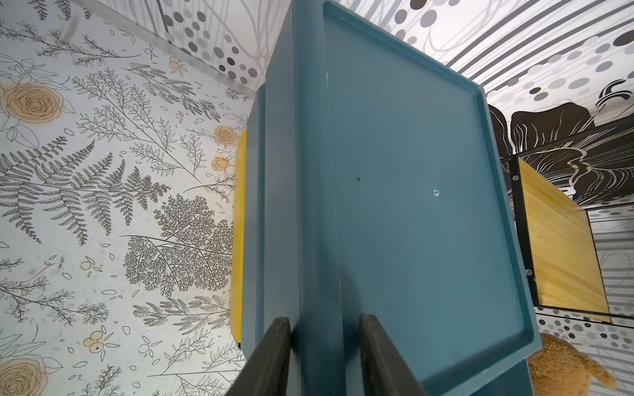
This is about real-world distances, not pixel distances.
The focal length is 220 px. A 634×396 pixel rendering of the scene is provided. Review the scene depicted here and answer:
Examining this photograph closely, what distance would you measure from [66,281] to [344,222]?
272 mm

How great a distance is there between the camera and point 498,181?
0.617 feet

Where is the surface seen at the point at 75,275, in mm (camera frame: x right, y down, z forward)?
(-231, 68, 208)

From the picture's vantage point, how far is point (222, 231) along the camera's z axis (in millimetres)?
277

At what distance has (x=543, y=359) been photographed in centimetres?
42.3

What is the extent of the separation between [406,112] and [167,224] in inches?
10.45

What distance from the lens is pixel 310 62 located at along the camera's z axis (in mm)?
106

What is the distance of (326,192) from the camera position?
91 millimetres

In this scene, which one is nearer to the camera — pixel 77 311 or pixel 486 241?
pixel 486 241

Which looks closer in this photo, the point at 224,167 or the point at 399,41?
the point at 399,41

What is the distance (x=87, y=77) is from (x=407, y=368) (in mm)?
373

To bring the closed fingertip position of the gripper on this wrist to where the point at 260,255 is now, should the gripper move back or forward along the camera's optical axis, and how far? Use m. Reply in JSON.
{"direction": "forward", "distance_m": 0.045}

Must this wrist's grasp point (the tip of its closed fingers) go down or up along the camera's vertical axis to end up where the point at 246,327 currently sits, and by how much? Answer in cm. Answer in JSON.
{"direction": "down", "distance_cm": 4.1}

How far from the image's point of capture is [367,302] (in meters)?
0.105

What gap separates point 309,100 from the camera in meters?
0.101

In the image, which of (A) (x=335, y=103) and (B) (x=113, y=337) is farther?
(B) (x=113, y=337)

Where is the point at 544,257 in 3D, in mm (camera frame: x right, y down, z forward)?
(327, 80, 323)

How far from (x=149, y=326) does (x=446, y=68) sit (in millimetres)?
360

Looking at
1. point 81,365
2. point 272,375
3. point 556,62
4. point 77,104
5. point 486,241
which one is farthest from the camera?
point 556,62

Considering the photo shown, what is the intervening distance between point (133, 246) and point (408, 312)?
0.270 metres

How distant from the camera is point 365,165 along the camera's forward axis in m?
0.123

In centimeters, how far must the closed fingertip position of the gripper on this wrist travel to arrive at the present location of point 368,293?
2.7

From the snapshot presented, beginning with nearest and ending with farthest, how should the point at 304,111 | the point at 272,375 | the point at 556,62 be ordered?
1. the point at 272,375
2. the point at 304,111
3. the point at 556,62

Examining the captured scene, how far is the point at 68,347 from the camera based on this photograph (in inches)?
7.78

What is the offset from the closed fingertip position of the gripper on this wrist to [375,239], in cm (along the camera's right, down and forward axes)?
(2.9, -3.0, 2.1)

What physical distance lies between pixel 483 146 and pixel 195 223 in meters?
0.308

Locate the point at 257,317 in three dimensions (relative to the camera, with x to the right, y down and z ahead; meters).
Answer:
(-0.039, 0.070, 0.139)
